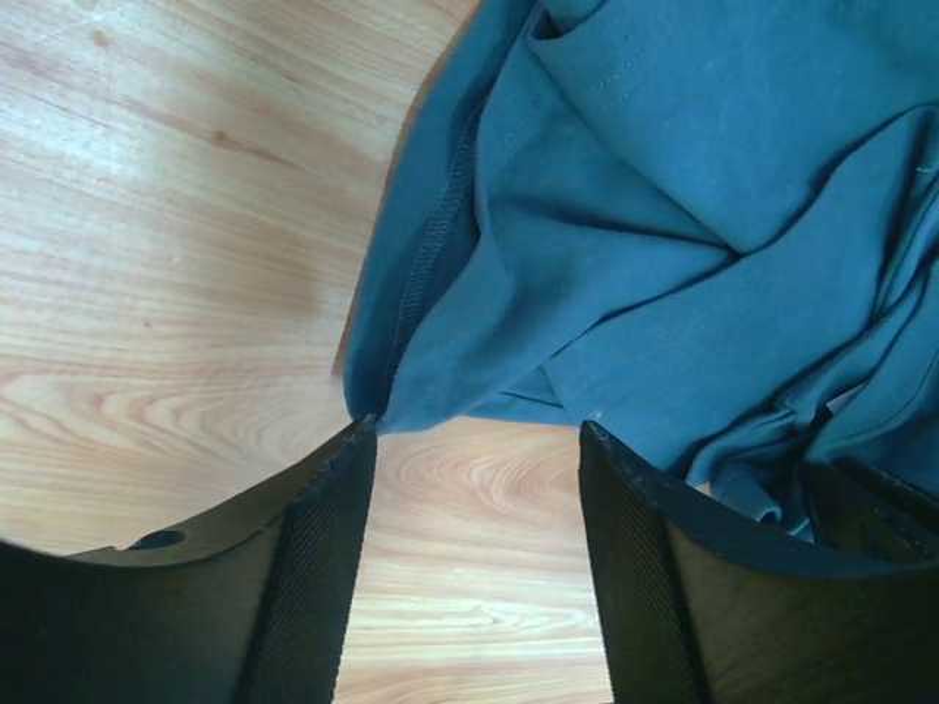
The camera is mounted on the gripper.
- the cloth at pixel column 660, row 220 forward separation from the gripper tips along the gripper's pointing direction: 74 mm
- required lateral move for the cloth: right
